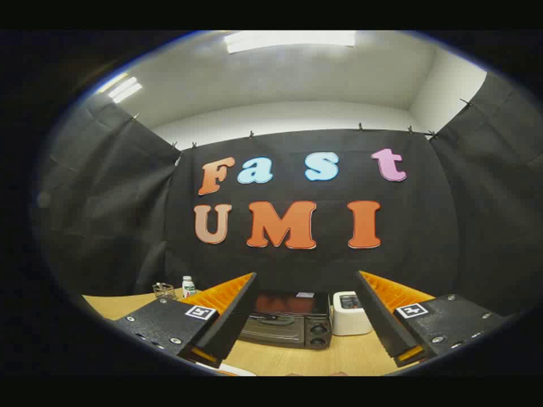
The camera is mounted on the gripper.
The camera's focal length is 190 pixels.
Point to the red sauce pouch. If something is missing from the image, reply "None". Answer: None
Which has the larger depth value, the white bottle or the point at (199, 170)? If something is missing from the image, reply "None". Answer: the point at (199, 170)
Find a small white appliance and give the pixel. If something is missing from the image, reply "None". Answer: (350, 314)
